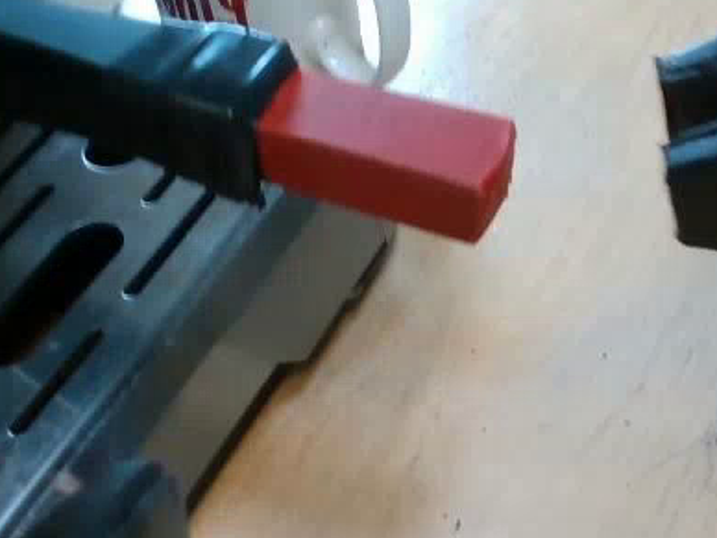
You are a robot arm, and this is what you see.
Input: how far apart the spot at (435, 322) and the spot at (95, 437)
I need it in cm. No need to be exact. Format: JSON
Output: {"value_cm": 13}
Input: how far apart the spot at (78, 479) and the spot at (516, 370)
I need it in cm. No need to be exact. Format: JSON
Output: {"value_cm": 14}
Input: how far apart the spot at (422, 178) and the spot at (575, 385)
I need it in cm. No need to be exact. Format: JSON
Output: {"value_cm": 17}
